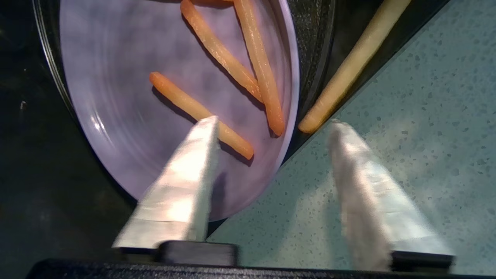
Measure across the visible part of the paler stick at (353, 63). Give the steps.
Real size: about 1.1 cm
Edges: (345, 58), (363, 70)
Size in pixels = sqrt((363 - 345)^2 + (70 - 58)^2) = 22 px
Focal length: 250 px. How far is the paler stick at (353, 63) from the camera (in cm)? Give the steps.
Distance = focal length * real size / size in pixels = 250 * 1.1 / 22 = 12.5 cm
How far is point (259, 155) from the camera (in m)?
0.16
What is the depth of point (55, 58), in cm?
25.0
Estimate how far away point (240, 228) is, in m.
0.28
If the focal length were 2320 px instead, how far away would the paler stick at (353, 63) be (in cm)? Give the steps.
Distance = focal length * real size / size in pixels = 2320 * 1.1 / 22 = 116.0 cm
